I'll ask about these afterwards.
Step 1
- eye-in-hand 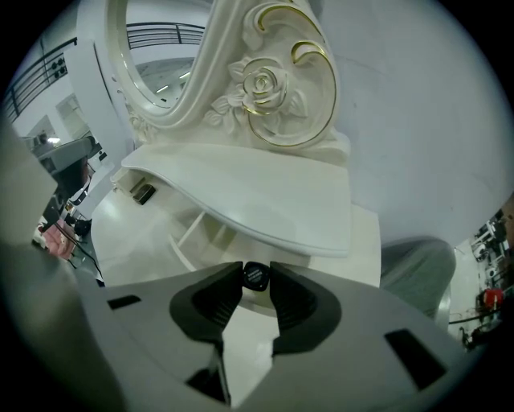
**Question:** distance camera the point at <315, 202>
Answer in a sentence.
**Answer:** The picture puts the point at <315, 202> at a depth of 5.0 inches.

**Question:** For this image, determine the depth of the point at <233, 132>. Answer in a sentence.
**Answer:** The camera is separated from the point at <233, 132> by 7.5 inches.

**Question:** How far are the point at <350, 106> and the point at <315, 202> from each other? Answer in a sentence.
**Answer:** The vector from the point at <350, 106> to the point at <315, 202> has a length of 5.4 inches.

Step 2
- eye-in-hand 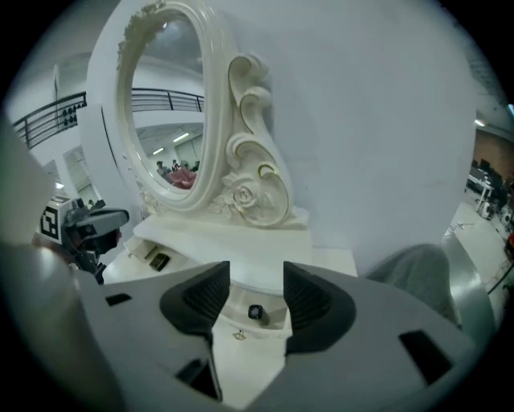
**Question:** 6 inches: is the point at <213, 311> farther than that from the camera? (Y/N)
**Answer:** N

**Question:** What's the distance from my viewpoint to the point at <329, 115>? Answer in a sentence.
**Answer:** In camera coordinates, the point at <329, 115> has a depth of 6.0 inches.

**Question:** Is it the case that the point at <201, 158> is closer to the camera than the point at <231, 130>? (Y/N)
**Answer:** N

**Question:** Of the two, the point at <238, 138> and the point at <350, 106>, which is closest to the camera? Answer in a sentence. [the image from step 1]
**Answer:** Of the point at <238, 138> and the point at <350, 106>, the one in front from the camera's view is the point at <350, 106>.

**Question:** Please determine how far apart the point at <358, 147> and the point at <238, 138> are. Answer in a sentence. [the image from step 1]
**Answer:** The point at <238, 138> lies at a distance from the point at <358, 147> of about 7.6 inches.

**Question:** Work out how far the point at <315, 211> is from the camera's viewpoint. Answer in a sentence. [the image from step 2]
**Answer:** The camera is separated from the point at <315, 211> by 9.5 inches.

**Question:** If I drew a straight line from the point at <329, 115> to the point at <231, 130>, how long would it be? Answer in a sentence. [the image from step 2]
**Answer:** The vector from the point at <329, 115> to the point at <231, 130> has a length of 6.4 inches.

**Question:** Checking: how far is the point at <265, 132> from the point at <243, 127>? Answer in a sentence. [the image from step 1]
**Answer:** The real-world distance between the point at <265, 132> and the point at <243, 127> is approximately 1.6 inches.

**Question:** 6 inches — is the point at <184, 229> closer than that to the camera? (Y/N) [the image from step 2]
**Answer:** N

